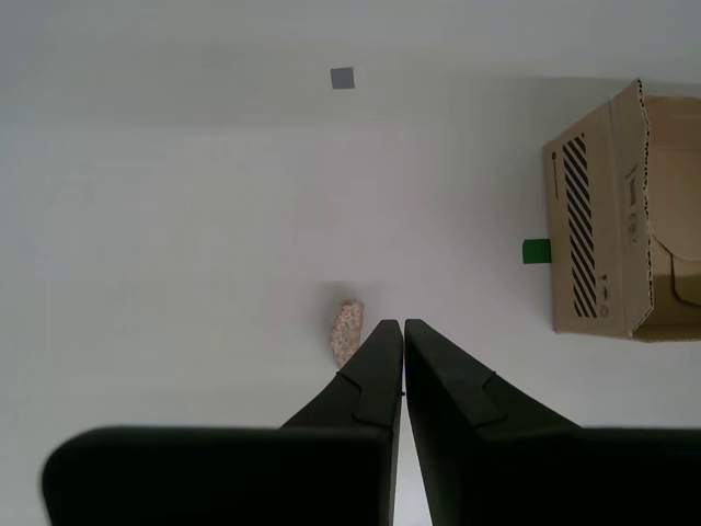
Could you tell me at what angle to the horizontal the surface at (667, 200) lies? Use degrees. 2
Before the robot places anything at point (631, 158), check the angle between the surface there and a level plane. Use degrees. 84
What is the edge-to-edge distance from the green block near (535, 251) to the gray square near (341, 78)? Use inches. 9.4
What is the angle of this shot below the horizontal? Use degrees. 84
